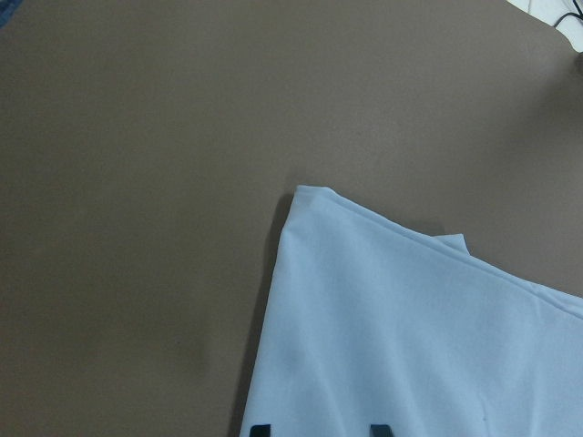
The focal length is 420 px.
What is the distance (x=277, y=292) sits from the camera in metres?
0.213

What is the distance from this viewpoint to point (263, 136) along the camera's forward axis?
23.3 centimetres

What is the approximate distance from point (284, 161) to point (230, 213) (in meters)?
0.044

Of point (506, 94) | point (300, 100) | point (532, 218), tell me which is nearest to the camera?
point (300, 100)

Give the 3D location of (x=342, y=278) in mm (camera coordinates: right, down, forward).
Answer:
(28, 31, 229)

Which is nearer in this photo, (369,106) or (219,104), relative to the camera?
(219,104)

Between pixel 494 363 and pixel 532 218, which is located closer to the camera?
pixel 494 363

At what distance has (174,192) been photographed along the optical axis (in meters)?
0.206

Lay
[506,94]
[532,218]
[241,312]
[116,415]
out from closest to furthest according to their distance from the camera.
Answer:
[116,415] → [241,312] → [532,218] → [506,94]

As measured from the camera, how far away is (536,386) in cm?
26.5

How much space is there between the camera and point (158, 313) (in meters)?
0.190

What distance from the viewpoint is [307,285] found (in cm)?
22.0

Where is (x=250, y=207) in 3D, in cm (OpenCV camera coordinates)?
(-2.2, -0.7, 22.0)

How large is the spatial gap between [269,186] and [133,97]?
80mm

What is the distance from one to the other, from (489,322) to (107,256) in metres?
0.222

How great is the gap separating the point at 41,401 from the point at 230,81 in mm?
174

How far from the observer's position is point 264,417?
0.645ft

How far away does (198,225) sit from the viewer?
20.7 centimetres

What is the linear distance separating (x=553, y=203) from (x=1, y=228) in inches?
13.52

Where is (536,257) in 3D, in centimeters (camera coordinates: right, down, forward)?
(17.0, 2.5, 29.3)

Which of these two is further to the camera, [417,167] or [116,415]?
[417,167]

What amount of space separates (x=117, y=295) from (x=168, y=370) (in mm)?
40

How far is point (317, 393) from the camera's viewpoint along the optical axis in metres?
0.209
